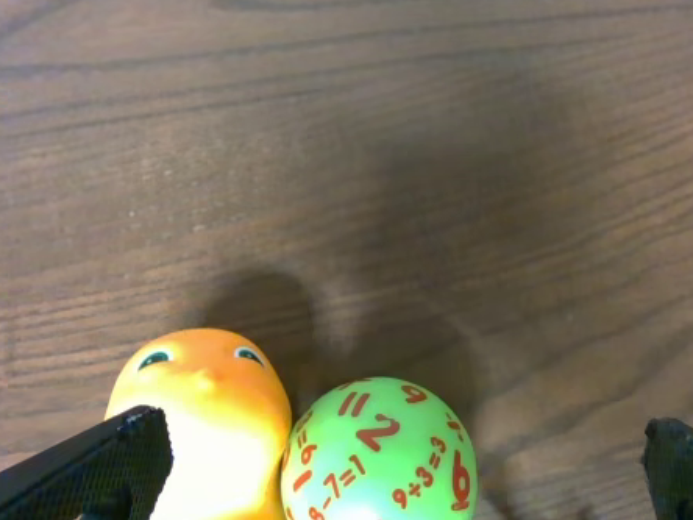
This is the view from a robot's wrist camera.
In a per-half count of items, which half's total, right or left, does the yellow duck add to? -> left
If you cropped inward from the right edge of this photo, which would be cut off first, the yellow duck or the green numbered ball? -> the green numbered ball
